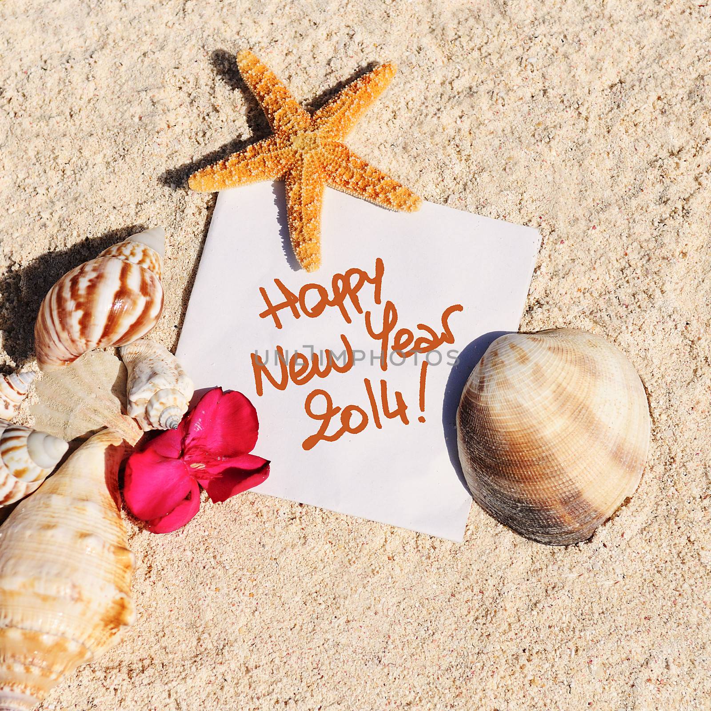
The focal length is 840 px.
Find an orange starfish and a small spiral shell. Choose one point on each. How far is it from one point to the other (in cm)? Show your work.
Orange starfish: pixel (308, 155), depth ≈ 25.3 cm
Small spiral shell: pixel (101, 301), depth ≈ 23.7 cm
Gap in the image plane ≈ 7.3 cm
Depth gap = 25.3 − 23.7 = 1.6 cm
Distance = √(gap in the image plane² + depth gap²) = √(7.3² + 1.6²) = 7.5 cm
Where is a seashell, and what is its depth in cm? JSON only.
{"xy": [553, 433], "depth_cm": 23.9}
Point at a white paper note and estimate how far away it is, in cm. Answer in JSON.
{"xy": [419, 297], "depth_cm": 26.2}
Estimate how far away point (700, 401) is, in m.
0.255
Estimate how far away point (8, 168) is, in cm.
26.9
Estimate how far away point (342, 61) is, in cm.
26.9
